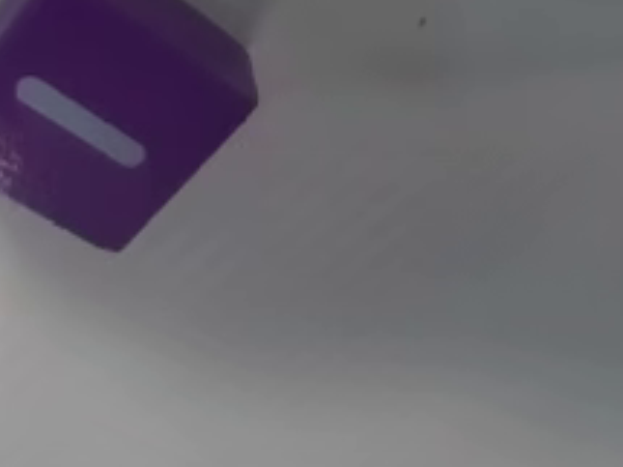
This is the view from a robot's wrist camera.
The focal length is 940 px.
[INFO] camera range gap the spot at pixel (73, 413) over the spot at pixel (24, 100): 0.05 metres
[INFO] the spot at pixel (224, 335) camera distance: 0.16 metres
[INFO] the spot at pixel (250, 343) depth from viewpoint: 0.16 metres
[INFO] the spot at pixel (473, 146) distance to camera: 0.14 metres
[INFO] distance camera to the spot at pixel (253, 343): 0.16 metres
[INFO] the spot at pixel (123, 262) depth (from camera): 0.14 metres
